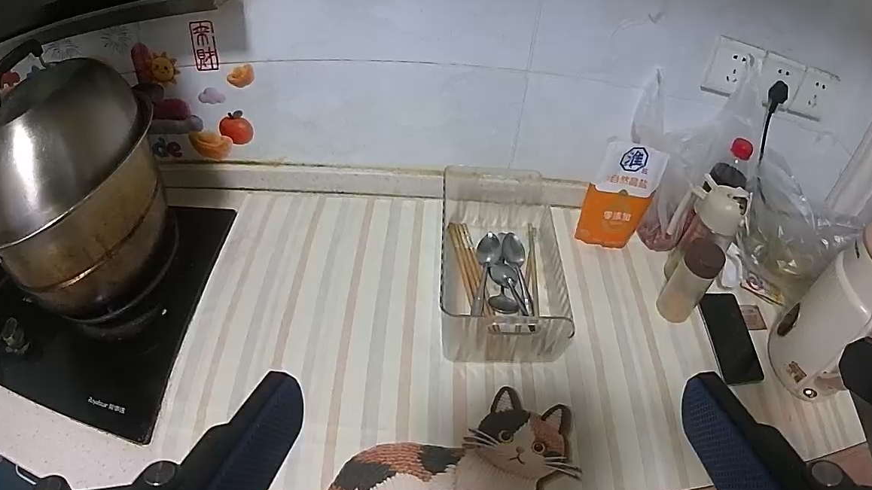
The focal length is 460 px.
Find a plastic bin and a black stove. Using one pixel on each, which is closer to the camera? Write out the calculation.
Plastic bin: at (495, 202), depth ≈ 71.6 cm
Black stove: at (107, 379), depth ≈ 42.8 cm
Comparison: 42.8 < 71.6
Answer: black stove
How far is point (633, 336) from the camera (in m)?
0.600
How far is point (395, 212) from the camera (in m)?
0.712
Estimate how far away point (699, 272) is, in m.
0.553
